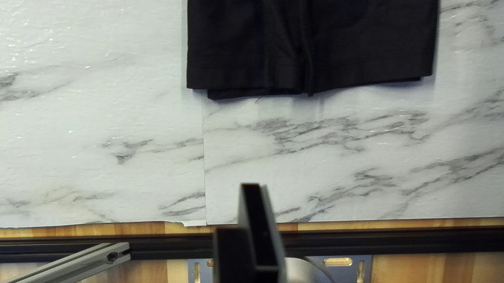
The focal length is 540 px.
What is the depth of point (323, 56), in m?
0.474
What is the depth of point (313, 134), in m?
0.507
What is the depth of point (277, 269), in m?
0.110
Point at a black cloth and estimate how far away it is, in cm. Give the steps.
Pixel: (312, 2)
Opposite edges: (188, 6), (438, 6)
Apparent size = 438 - 188 = 250 px
Physical size ≈ 21.0 cm
Depth = focal length · physical size / apparent size = 540 · 21.0 / 250 = 45.4 cm
